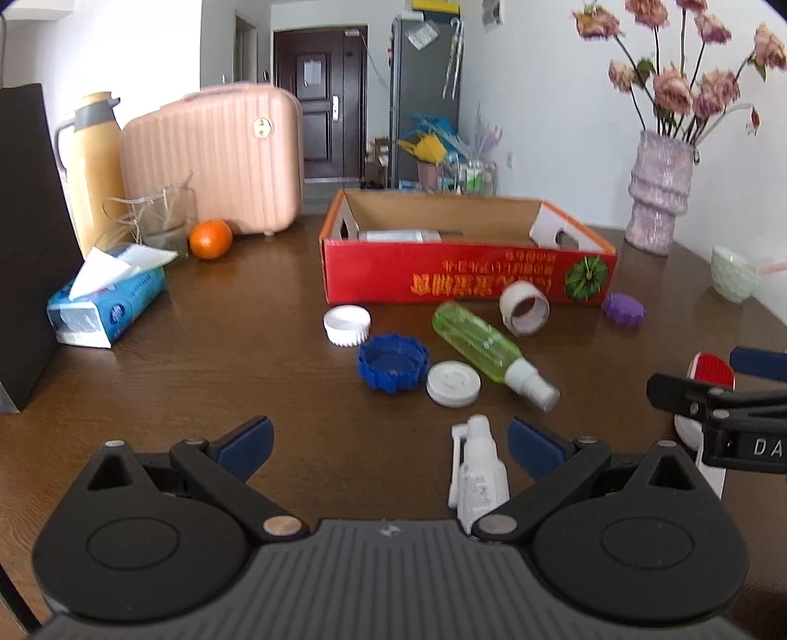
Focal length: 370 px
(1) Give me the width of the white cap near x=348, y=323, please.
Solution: 4.0 cm
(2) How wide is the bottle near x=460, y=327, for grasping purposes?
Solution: 3.2 cm
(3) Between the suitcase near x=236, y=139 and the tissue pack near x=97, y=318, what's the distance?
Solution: 32.3 cm
